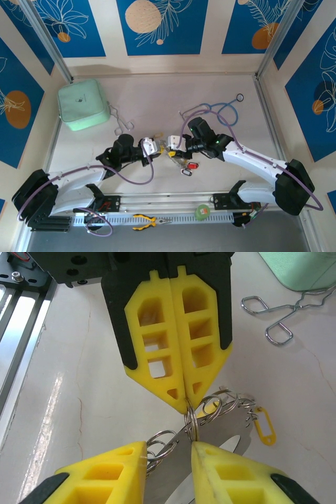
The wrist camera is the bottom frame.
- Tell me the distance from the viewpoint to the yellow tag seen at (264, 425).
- About 26 cm from the camera.
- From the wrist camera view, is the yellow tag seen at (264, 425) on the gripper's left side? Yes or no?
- No.
